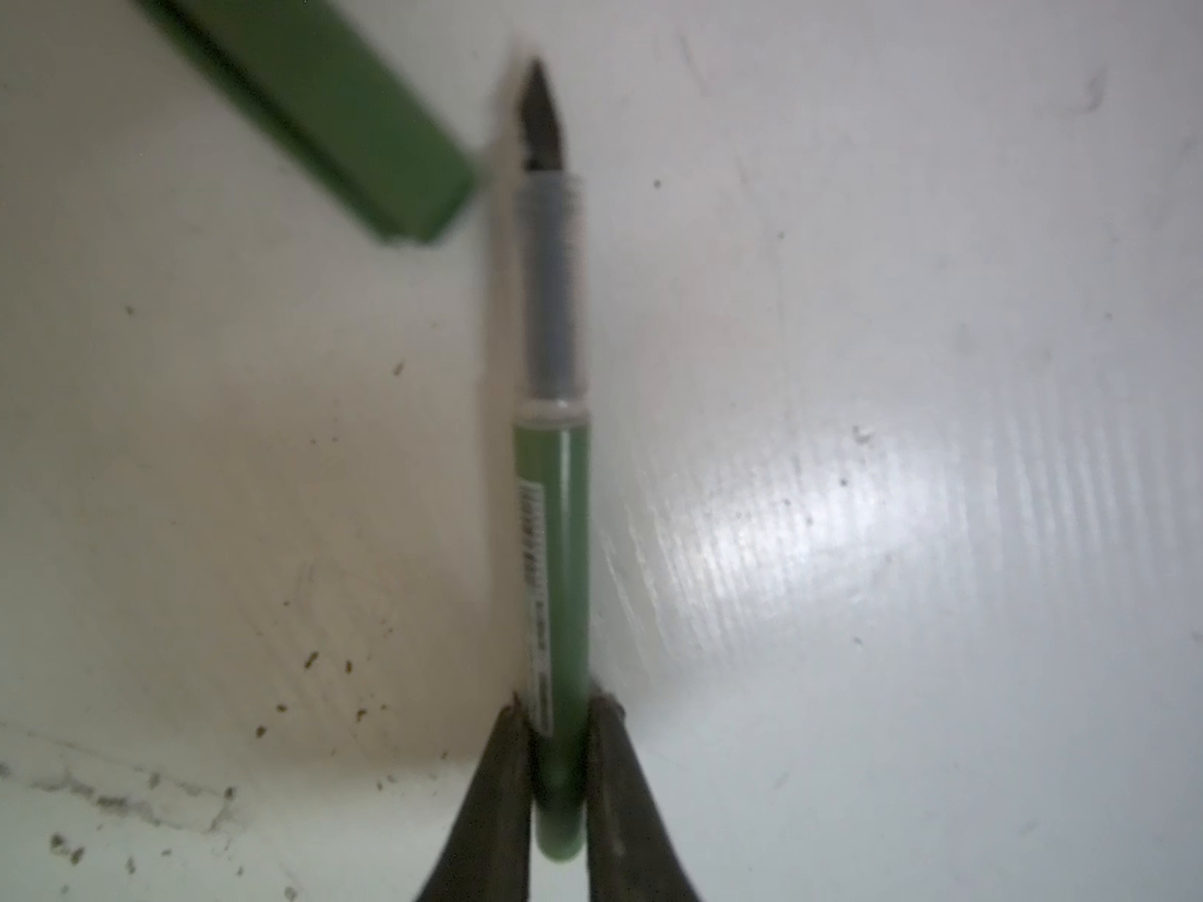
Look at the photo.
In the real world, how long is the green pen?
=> 118 mm.
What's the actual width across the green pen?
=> 11 mm.
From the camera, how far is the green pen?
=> 72 mm.
